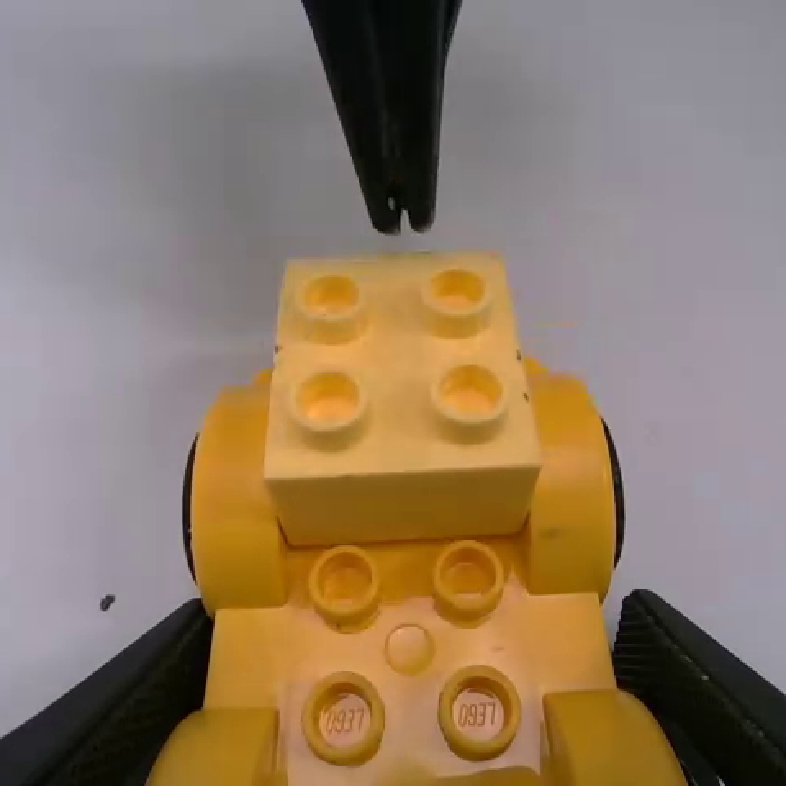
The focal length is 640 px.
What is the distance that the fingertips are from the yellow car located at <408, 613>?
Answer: 0.6 inches.
